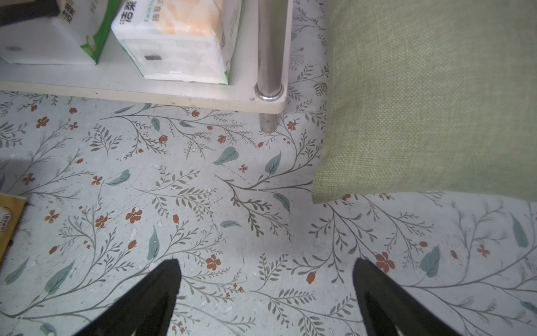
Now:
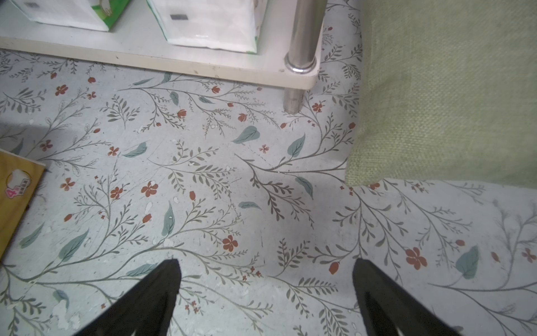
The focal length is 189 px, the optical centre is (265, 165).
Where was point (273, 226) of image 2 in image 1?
[253, 242]
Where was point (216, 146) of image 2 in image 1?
[198, 169]
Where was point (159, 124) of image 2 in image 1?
[141, 151]
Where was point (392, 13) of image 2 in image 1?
[347, 42]
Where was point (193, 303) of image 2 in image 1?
[179, 324]
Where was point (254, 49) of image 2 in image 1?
[225, 82]
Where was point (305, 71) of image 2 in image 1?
[274, 98]
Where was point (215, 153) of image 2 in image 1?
[196, 176]
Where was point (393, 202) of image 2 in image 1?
[363, 211]
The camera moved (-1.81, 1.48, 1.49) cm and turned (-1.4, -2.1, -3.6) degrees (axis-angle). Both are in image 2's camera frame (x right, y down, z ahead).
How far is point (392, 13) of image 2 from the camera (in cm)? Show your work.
Match in image 1: (347, 42)
Lens distortion: small, but non-square pixels can throw off triangulation
Estimated depth: about 17.6 cm
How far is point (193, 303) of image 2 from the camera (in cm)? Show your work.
Match in image 1: (179, 324)
Lens distortion: small, but non-square pixels can throw off triangulation
Estimated depth: about 17.1 cm
